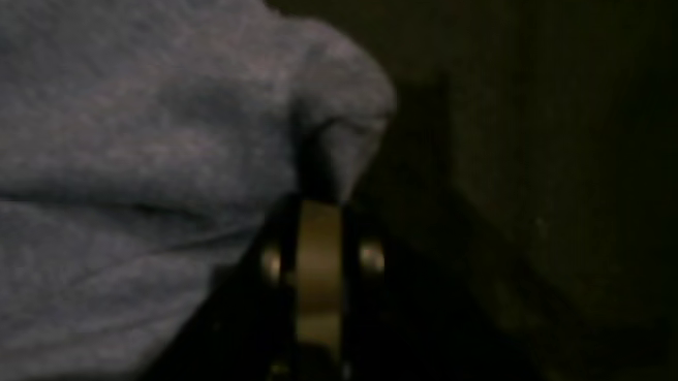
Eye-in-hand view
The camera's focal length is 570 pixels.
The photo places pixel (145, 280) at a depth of 13.9 centimetres.
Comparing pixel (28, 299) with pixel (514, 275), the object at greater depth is pixel (514, 275).
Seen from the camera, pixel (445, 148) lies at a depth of 17.7 centimetres.
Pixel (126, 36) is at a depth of 16.2 centimetres.
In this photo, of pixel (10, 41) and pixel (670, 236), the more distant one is pixel (670, 236).
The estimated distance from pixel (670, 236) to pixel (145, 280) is 16.0 centimetres.
